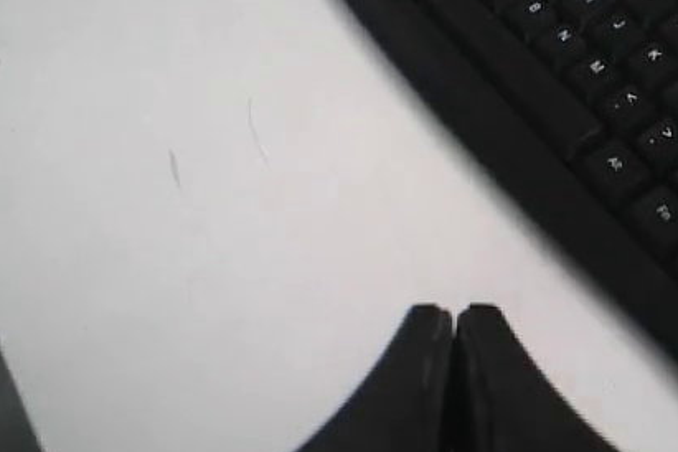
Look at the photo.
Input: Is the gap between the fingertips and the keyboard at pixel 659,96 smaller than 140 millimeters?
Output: No
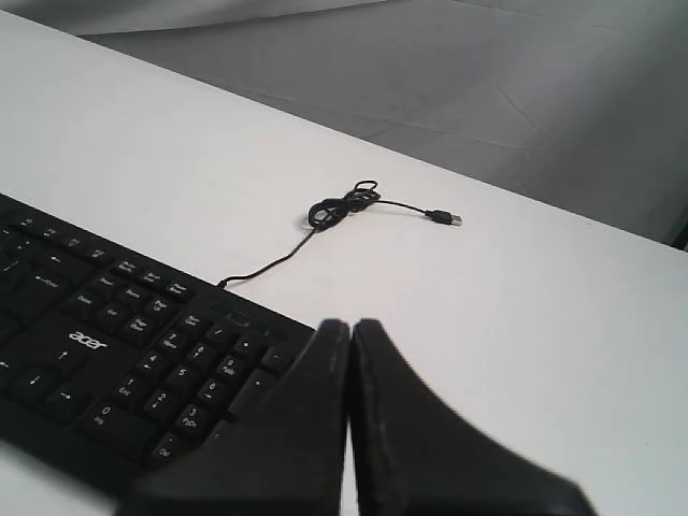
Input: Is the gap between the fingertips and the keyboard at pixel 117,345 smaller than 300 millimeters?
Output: Yes
